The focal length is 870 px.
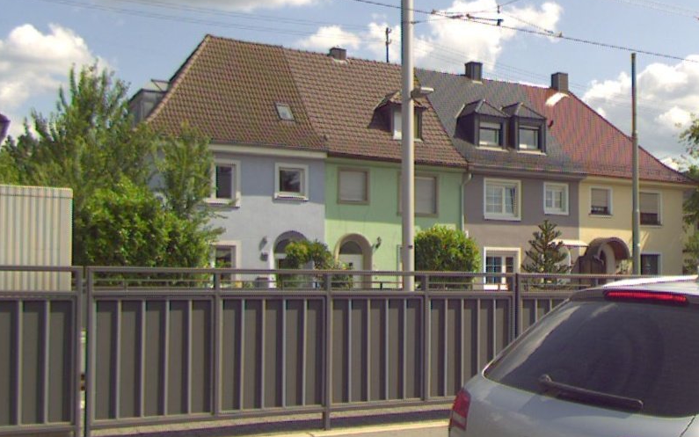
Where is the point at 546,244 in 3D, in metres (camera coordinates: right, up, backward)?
(7.75, -0.98, -33.25)

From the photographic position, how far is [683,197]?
151 ft

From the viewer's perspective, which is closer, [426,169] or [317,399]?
[317,399]

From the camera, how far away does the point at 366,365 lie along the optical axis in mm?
5582

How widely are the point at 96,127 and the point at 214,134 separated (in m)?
4.61

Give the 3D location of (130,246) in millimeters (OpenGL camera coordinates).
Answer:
(-6126, -808, -25585)

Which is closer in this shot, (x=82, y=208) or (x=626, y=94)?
(x=82, y=208)

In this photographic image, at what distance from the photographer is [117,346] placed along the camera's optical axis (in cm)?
497

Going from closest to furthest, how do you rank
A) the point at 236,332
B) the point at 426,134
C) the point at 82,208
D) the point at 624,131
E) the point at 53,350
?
the point at 53,350 → the point at 236,332 → the point at 82,208 → the point at 426,134 → the point at 624,131

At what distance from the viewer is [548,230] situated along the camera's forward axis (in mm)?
33967

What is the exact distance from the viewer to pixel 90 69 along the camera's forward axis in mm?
27831

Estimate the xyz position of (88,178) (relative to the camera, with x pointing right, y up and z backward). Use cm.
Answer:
(-722, 103, -2550)

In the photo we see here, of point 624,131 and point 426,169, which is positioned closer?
point 426,169

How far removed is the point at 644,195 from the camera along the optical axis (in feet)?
133

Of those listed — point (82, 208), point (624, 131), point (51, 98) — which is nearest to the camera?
point (82, 208)

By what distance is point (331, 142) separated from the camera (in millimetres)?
33428

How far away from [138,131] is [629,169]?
1925cm

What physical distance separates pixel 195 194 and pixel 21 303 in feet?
74.5

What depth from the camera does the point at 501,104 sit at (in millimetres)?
40235

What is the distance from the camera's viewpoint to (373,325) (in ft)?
18.2

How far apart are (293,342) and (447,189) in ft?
101

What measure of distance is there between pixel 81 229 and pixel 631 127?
868 inches

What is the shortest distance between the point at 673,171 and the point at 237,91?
68.9 feet
